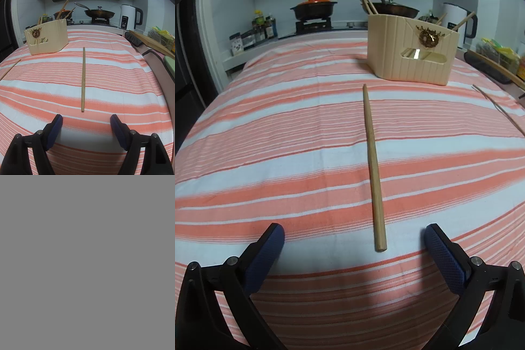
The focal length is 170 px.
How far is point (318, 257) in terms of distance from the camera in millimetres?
98

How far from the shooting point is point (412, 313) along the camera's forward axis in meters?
0.072

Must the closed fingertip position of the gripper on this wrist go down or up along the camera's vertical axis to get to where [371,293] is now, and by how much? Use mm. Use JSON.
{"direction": "down", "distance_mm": 36}

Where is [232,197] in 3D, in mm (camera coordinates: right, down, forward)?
(-108, 20, 125)

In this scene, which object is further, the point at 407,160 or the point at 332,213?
the point at 407,160

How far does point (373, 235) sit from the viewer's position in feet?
0.351

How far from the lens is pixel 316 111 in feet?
0.637

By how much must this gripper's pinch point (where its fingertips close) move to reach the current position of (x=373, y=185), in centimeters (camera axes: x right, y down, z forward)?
(1.5, -2.9, 0.0)

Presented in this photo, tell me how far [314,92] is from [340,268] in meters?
0.232

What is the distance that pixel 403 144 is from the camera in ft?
0.515

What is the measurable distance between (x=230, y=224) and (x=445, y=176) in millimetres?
194

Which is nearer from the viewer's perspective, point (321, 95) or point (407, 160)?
point (407, 160)

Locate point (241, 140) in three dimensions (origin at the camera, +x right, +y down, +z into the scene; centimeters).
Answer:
(-13.4, -4.3, 17.1)

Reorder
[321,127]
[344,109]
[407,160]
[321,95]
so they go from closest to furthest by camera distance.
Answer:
[407,160] < [321,127] < [344,109] < [321,95]

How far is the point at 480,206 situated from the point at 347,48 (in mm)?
553

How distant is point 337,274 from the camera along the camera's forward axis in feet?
0.300

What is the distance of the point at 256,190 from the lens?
130 millimetres

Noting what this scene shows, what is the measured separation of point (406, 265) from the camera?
0.093 metres

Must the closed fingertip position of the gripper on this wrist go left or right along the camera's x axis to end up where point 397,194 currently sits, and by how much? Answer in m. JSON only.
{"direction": "right", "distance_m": 0.034}

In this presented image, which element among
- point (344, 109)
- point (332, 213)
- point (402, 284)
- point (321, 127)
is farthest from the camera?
point (344, 109)

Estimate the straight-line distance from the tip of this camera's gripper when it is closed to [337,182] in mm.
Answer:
34

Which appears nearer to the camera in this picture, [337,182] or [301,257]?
[301,257]

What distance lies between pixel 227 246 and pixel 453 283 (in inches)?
6.15

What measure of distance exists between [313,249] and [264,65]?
0.529 metres

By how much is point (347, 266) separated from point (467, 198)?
4.54 inches

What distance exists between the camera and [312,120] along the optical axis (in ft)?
0.600

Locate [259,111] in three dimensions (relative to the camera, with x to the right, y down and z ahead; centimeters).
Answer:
(-13.5, -9.5, 20.7)
